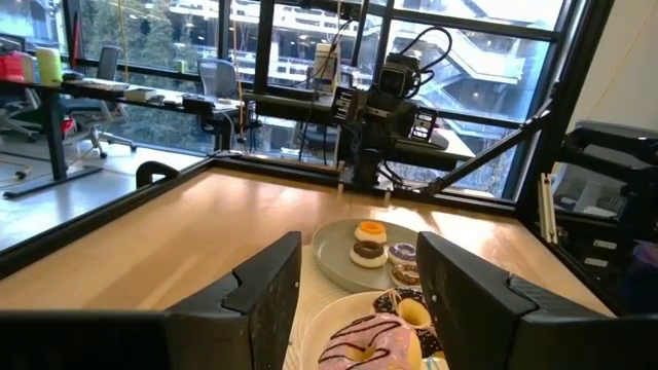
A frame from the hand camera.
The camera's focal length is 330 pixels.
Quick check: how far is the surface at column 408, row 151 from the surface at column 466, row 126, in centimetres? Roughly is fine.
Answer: ~274 cm
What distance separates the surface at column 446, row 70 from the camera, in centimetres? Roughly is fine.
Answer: ~341 cm
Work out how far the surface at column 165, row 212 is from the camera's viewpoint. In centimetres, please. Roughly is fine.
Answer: ~56 cm
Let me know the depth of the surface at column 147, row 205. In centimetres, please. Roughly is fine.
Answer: ~57 cm
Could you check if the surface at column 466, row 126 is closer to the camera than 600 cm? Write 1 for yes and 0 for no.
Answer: 1
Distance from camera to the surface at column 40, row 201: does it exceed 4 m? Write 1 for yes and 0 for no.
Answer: 0
